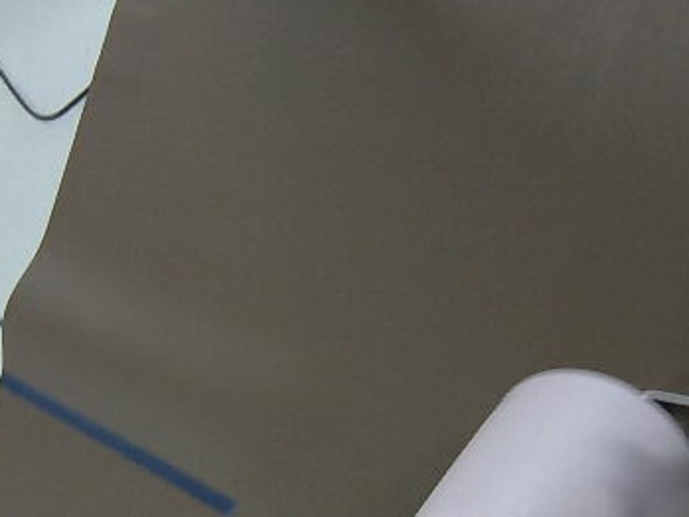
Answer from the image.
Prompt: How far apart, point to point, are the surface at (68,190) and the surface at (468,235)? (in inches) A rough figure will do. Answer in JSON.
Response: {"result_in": 10}

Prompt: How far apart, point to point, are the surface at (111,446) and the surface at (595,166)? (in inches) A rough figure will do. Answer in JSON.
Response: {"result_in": 12}

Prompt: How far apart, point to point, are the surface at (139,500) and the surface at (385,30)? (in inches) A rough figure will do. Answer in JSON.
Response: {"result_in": 11}

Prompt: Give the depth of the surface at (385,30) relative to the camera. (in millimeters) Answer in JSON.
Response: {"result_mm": 465}

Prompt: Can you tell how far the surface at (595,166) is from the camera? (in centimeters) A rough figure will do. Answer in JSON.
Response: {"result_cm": 40}

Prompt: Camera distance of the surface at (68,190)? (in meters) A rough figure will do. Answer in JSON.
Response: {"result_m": 0.56}

